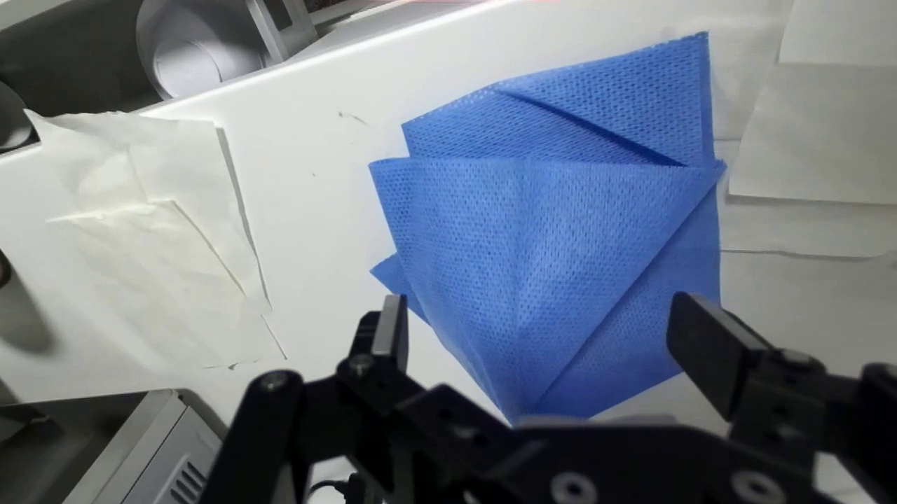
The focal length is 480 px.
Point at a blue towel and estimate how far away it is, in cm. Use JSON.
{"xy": [549, 201], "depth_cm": 29.7}
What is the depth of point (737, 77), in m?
0.283
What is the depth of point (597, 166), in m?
0.296
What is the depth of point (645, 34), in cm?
27.8
